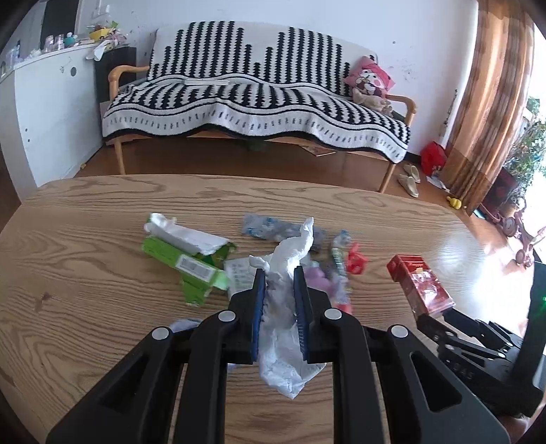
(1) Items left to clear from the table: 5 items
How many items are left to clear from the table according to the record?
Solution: According to the record, 5 items are left to clear from the table.
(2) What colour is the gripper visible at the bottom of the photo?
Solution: The gripper is black.
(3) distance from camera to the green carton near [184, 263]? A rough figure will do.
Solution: 217 mm.
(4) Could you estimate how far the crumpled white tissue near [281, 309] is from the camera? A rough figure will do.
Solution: 116 mm.
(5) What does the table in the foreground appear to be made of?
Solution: The table appears to be made of wood.
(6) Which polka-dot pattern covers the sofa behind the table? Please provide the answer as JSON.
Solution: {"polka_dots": false, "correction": "The sofa cover has a black and white striped pattern rather than polka dots."}
